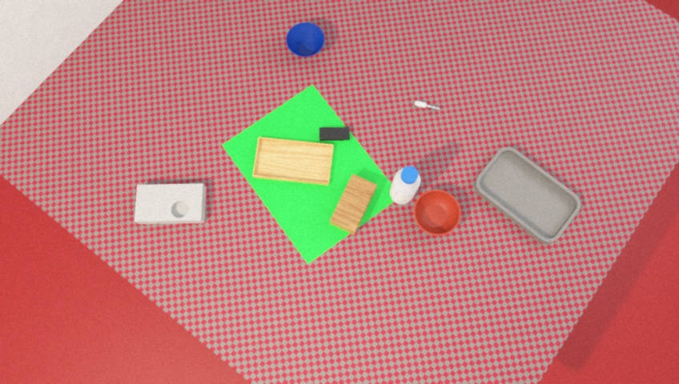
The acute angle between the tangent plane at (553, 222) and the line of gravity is 90 deg.
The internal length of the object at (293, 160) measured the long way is 14.9 centimeters.
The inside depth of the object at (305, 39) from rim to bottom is 3.7 centimeters.
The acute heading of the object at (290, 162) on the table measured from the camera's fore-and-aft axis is 83 deg.
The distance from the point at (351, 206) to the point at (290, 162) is 16.1 centimeters.
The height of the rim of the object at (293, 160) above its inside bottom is 1.0 centimeters.
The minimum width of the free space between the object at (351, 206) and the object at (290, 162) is 3.6 centimeters.
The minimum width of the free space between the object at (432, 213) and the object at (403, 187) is 0.9 centimeters.
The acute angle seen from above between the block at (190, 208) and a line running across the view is 1 deg.
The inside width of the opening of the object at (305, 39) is 7.8 centimeters.
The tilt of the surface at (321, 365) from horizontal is 0 deg.
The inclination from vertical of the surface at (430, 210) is 89 deg.
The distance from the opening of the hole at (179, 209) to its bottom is 1.3 centimeters.
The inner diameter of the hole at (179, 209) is 3.4 centimeters.
